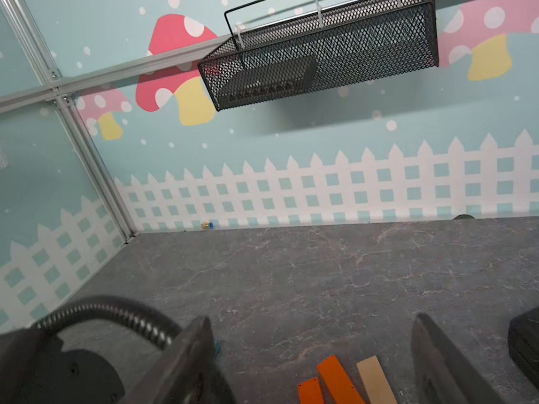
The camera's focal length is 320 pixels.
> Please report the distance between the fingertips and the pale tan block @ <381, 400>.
38.0 centimetres.
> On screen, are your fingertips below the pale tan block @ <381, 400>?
No.
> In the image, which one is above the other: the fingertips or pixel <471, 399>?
The fingertips.
